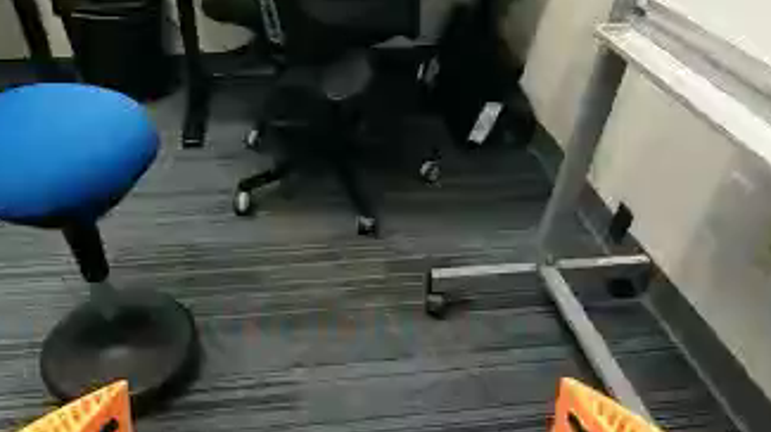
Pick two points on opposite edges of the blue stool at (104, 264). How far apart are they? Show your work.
Actual size ≈ 60.0 cm
Opposite edges: (13, 92), (172, 391)
Size in the image = √((172 - 13)² + (391 - 92)²) = 339 px
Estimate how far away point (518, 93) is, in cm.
192.1
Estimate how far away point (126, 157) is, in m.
0.821
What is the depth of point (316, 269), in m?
1.481
